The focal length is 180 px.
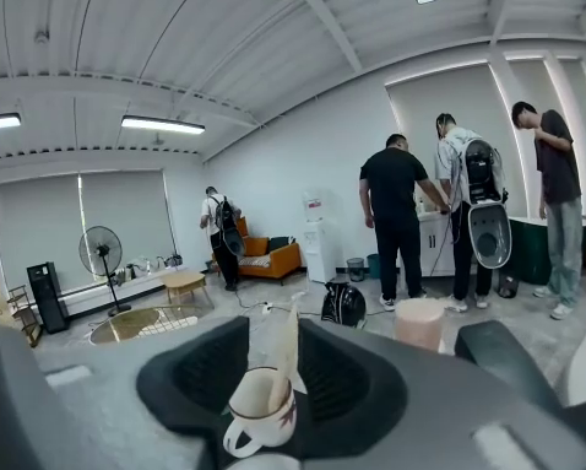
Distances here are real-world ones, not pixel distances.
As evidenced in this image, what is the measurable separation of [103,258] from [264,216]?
2944 millimetres

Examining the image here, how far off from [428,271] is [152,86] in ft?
12.742

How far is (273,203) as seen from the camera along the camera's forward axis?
3.346 meters

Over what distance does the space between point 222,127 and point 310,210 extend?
8.043 ft

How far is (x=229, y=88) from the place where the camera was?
6.868 feet

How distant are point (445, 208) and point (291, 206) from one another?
2.240 metres

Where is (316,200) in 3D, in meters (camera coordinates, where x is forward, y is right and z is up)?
(2.612, 0.344, 0.487)

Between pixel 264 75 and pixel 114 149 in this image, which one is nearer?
pixel 264 75

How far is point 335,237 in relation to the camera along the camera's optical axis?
2.754m

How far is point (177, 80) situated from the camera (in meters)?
1.586

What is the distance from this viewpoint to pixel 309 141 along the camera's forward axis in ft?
9.027

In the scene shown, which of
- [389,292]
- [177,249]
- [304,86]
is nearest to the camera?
[389,292]

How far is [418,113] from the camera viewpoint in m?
1.934

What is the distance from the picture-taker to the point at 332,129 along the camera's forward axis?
8.271ft

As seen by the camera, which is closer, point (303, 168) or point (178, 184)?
point (303, 168)

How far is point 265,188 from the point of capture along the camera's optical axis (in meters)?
3.390

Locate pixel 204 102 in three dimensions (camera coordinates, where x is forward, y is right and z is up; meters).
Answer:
(2.140, -1.257, 1.928)
